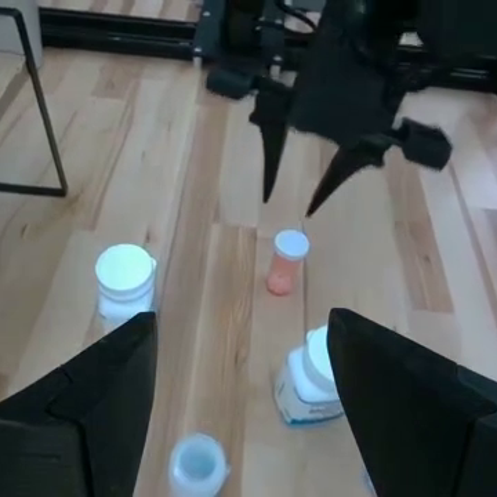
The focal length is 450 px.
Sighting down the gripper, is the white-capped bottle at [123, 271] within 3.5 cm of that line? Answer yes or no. No
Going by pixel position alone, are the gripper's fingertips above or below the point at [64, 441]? Above
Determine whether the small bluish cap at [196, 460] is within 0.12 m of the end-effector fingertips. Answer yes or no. No
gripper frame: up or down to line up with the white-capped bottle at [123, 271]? Down
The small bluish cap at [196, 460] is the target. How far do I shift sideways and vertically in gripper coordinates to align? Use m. 0.012 m to the left, 0.139 m down
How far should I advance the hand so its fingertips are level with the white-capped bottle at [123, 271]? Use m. About 0.179 m
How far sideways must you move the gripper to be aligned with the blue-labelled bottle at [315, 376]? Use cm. 5.8 cm to the right
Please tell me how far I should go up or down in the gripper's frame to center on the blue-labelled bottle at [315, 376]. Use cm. 10.5 cm down
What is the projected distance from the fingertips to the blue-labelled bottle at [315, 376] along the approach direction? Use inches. About 5.1 in
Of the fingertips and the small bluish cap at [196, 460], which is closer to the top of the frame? The fingertips
